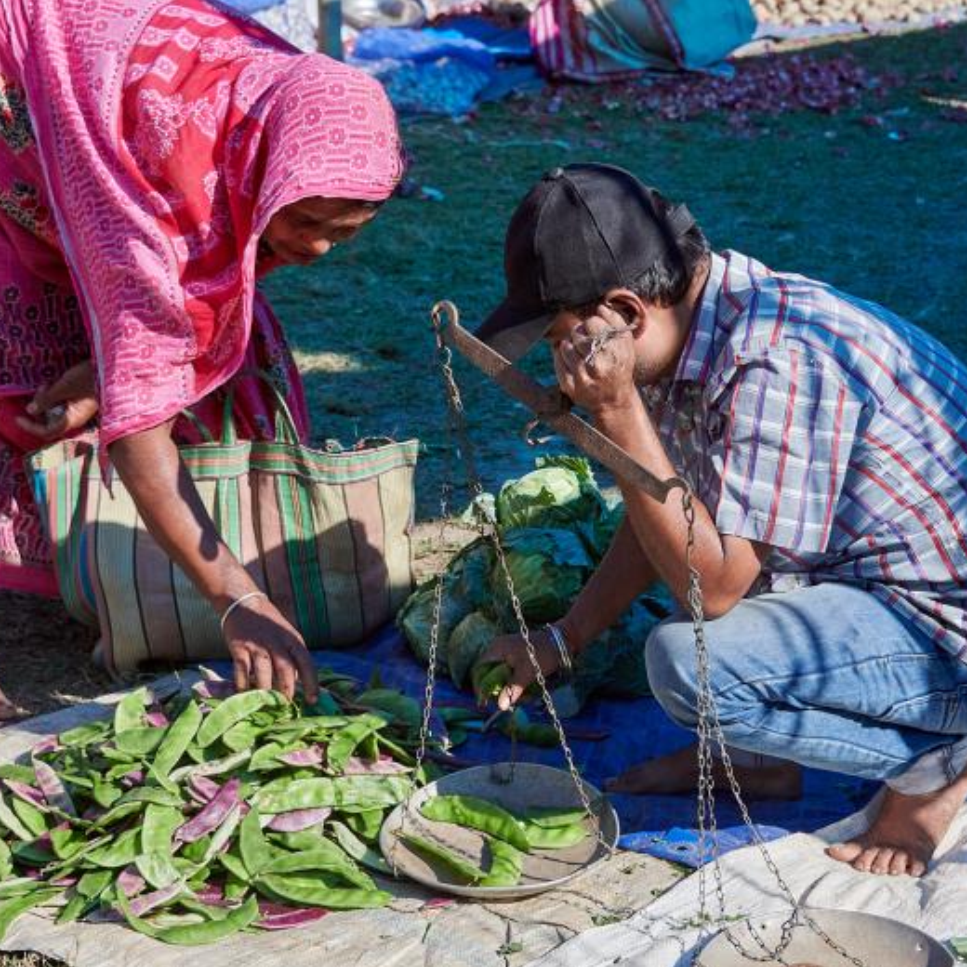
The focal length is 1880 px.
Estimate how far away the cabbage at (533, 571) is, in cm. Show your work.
Endpoints: (487, 568), (593, 568)
Real size ≈ 20.2 cm
Size in pixels = 593 − 487 = 106 px
Depth = focal length × real size ÷ size in pixels = 1880 × 20.2 ÷ 106 = 358.3 cm
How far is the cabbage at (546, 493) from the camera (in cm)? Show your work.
Endpoints: (493, 497), (599, 487)
Real size ≈ 21.5 cm
Size in pixels = √((599 − 493)² + (497 − 487)²) = 106 px
Depth = focal length × real size ÷ size in pixels = 1880 × 21.5 ÷ 106 = 381.3 cm
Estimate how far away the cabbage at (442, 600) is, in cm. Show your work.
Endpoints: (485, 541), (410, 652)
Real size ≈ 25.8 cm
Size in pixels = √((485 − 410)² + (652 − 541)²) = 134 px
Depth = focal length × real size ÷ size in pixels = 1880 × 25.8 ÷ 134 = 362.0 cm
